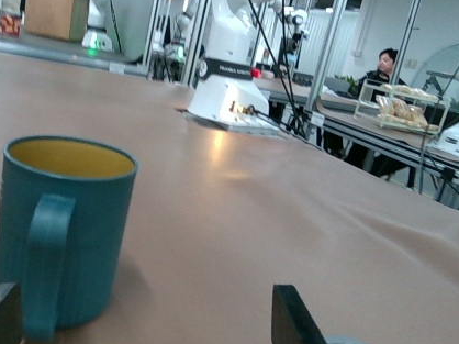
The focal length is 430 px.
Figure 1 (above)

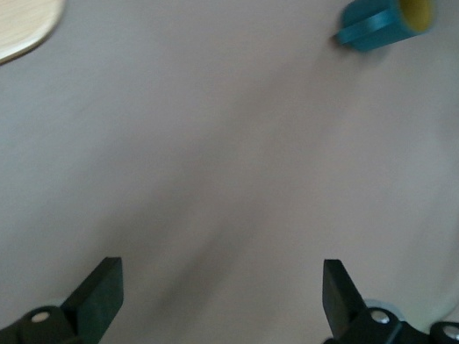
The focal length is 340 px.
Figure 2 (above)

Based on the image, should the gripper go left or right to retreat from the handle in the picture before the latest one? right
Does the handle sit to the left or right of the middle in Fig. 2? right
